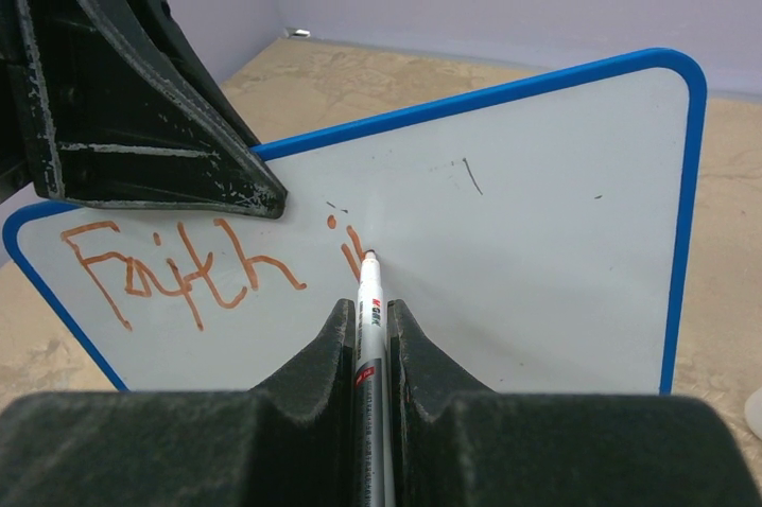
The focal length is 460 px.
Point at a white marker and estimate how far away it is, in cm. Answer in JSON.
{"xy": [370, 448], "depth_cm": 9.9}
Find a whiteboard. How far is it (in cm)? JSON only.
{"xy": [511, 188], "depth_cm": 19.1}
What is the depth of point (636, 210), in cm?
19.0
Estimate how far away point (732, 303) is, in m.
0.319
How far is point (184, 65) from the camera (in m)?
0.168
